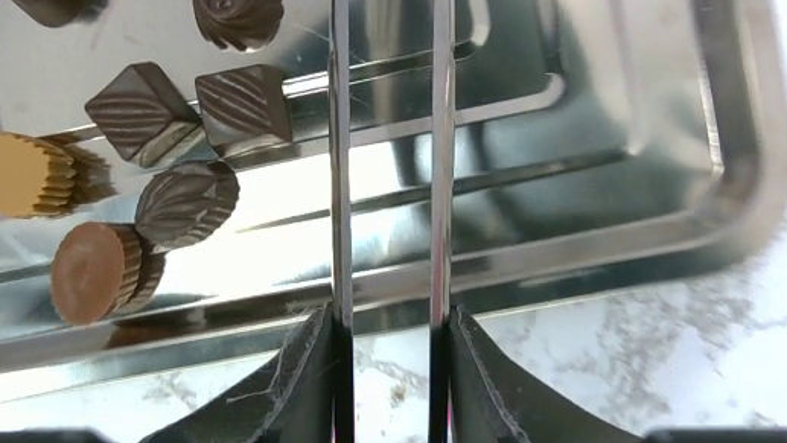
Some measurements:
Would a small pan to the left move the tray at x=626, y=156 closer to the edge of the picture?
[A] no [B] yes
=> [B]
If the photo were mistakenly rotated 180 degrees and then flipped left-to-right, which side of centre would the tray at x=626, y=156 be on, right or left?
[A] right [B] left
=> [A]
